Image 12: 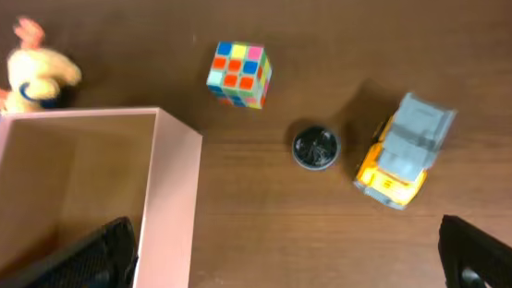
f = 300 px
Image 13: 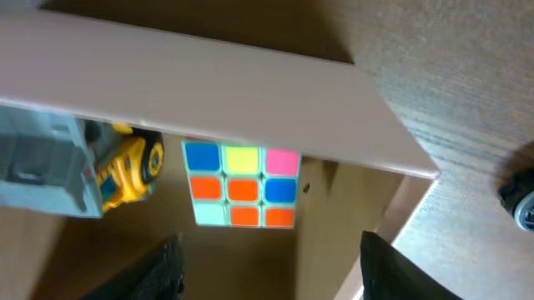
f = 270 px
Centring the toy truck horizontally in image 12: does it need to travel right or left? Left.
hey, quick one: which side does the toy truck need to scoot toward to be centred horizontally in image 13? Right.
